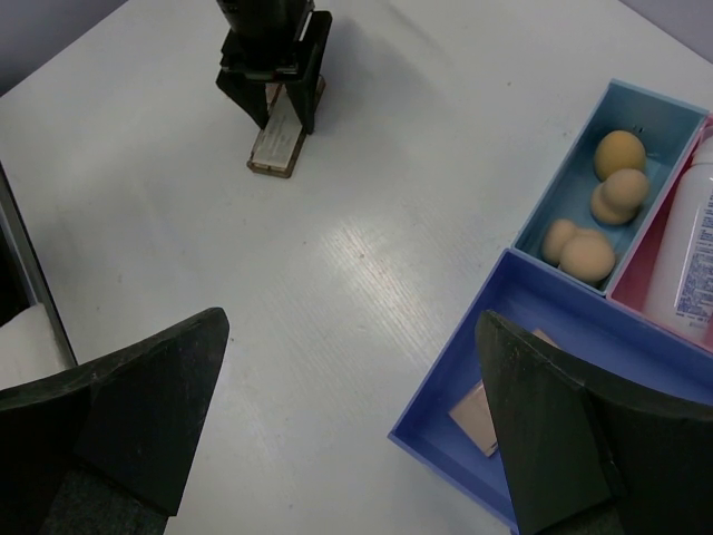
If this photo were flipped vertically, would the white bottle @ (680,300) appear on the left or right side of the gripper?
right
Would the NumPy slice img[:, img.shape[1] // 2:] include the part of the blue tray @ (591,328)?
yes
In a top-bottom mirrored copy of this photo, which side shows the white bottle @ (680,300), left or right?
right
